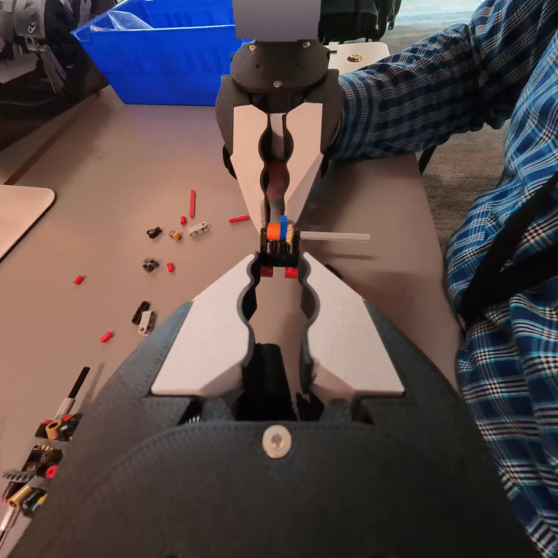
What depth would a depth sensor at the camera report for pixel (118, 359), in cm? Leave out the unit.

20.7

How far would I have to move to get from the orange bush at pixel (273, 231) to the plaid sleeve at pixel (423, 99) in a straight line, in cm? Leave out the unit.

27.4

From this vantage point, how far off is pixel (317, 365), in cm? Leave out the unit.

6.9

